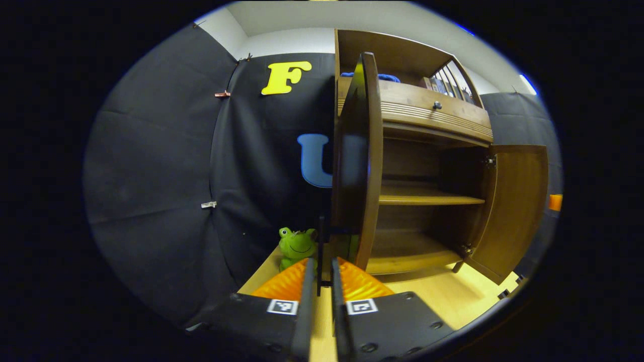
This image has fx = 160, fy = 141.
Along the viewing direction, how far away is the spot at (264, 165), in centimeters? Roughly is fine. Tell me briefly. About 82 cm.
Seen from the camera, which is farther off, the spot at (257, 144) or the spot at (285, 291)? Answer in a sentence. My answer is the spot at (257, 144).
How long would a straight line from the spot at (313, 128) to the spot at (226, 201) be, in centimeters? Roughly is fine. Tell me briefly. 66 cm
